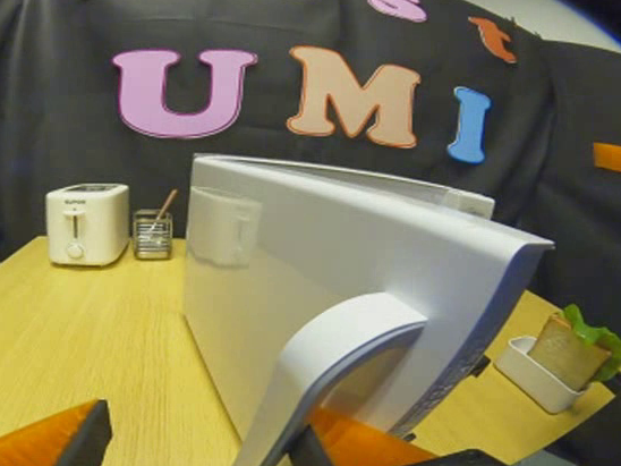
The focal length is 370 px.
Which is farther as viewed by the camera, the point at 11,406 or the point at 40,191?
the point at 40,191

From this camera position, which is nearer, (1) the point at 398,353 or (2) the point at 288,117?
(1) the point at 398,353

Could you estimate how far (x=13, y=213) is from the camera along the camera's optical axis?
2.159 ft

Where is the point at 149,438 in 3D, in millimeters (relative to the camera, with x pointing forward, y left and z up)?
(204, 108, -170)

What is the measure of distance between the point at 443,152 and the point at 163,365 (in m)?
0.94

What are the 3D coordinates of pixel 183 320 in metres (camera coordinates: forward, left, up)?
(0.396, 0.148, -0.117)

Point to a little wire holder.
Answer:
(152, 234)

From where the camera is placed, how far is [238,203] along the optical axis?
240mm

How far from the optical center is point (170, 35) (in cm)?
65.3

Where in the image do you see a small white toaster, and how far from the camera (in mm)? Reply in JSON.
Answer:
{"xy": [87, 222], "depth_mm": 491}

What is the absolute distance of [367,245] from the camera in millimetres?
134

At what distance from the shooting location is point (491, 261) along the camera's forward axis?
0.297 feet

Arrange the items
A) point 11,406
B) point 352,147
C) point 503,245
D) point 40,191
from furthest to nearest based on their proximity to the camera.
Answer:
point 352,147, point 40,191, point 11,406, point 503,245

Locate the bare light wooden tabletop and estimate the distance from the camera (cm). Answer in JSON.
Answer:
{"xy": [82, 357], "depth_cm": 27.8}

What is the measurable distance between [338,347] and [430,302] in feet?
0.11

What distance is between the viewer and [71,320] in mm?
338

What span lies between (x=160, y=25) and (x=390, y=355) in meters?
0.84

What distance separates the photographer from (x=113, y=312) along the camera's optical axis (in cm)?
37.9

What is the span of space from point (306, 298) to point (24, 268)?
0.54 metres

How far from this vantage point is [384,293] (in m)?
0.12

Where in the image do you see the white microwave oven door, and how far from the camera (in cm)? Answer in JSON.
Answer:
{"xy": [355, 257], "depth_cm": 13.9}
